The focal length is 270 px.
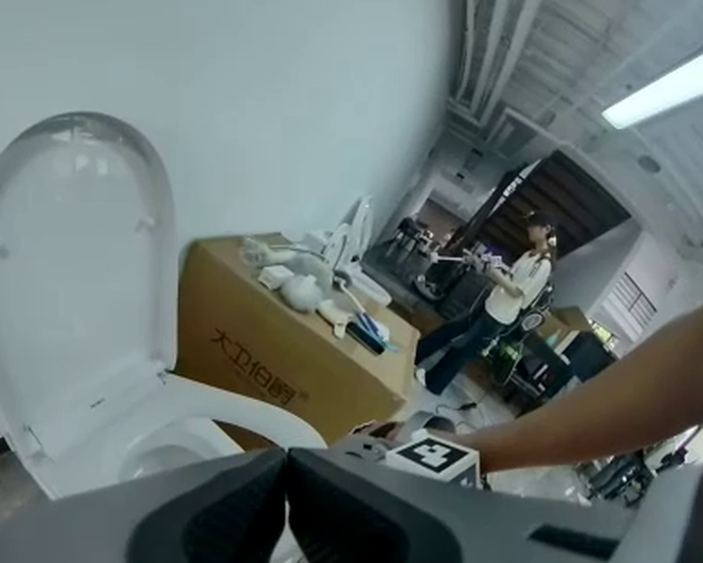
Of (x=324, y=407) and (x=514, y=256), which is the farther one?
(x=514, y=256)

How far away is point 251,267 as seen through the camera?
0.81 m

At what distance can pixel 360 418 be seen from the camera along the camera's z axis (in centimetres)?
71.8

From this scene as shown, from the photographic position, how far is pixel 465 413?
2.24 meters

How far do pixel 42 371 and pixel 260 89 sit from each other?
85.1cm

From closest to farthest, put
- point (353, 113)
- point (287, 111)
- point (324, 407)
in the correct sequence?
point (324, 407) < point (287, 111) < point (353, 113)

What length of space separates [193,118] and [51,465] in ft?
2.57

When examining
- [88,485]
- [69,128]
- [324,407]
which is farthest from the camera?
[324,407]

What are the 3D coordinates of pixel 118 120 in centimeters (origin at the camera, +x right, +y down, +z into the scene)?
(-28.6, -22.9, 25.7)

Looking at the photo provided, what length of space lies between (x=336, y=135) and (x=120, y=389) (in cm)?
132.0

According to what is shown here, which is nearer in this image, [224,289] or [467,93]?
[224,289]

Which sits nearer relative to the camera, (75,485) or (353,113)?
(75,485)

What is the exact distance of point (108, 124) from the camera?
0.25 m

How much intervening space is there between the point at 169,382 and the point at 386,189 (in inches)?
107.44

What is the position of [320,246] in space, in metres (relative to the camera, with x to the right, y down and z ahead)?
(-0.148, -0.177, 1.360)

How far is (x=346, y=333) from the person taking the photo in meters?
0.81

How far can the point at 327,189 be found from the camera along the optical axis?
1.54m

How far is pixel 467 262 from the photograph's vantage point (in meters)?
3.22

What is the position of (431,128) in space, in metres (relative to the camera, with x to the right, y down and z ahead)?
(1.001, -1.821, 3.186)

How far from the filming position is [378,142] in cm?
185.0

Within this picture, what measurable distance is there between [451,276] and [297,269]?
277.9cm

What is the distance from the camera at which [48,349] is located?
0.810 feet

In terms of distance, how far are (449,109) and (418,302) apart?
2.49m
